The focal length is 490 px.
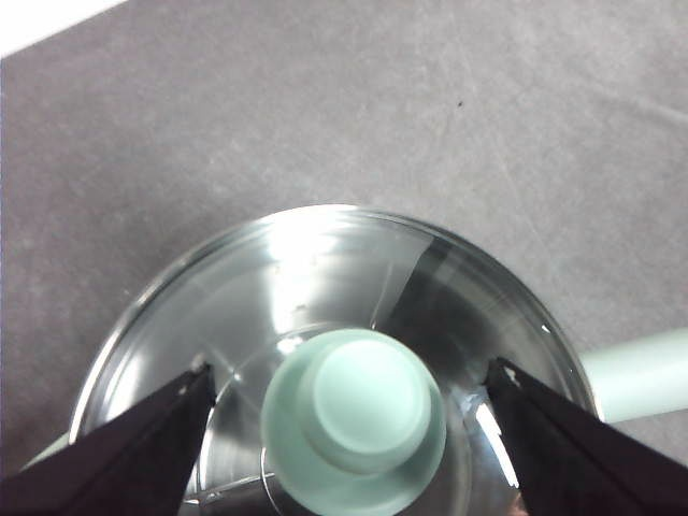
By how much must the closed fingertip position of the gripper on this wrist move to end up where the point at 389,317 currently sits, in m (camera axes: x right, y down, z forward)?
(0.014, -0.006, 0.075)

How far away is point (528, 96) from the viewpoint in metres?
0.43

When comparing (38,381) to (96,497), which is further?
(38,381)

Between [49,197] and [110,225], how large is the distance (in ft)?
0.16

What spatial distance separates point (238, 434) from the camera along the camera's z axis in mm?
168

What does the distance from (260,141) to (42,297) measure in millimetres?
184

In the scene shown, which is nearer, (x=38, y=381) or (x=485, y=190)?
(x=38, y=381)

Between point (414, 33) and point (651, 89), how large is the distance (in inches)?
8.86

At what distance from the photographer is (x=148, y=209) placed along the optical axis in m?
0.34

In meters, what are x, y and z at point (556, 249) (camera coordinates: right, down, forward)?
(0.150, -0.006, 0.360)

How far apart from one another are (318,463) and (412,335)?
0.08 m

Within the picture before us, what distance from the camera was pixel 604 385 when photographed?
189 mm

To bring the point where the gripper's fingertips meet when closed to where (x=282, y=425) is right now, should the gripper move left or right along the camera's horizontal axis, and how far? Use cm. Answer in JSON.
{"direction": "left", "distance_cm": 1.9}

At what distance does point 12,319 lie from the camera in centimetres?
29.8

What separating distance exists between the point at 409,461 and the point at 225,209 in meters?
0.27

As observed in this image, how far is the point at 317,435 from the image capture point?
0.11 metres

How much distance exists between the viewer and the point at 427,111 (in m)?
0.41

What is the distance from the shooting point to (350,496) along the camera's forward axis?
0.12m

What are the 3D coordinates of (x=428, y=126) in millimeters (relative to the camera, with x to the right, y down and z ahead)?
(63, -110, 405)

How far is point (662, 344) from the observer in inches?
7.83

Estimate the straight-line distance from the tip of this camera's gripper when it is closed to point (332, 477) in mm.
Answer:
24

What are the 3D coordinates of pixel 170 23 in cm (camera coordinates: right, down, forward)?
(-16.0, -20.8, 43.3)

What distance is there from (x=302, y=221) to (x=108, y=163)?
24.2 cm

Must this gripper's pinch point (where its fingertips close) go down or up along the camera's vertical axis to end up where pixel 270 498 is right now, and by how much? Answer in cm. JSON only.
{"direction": "down", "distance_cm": 4.8}

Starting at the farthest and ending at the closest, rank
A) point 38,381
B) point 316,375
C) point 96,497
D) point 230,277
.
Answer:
point 38,381
point 230,277
point 316,375
point 96,497

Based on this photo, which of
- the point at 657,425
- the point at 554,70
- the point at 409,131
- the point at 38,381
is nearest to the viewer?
the point at 38,381

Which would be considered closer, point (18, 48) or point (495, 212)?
point (495, 212)
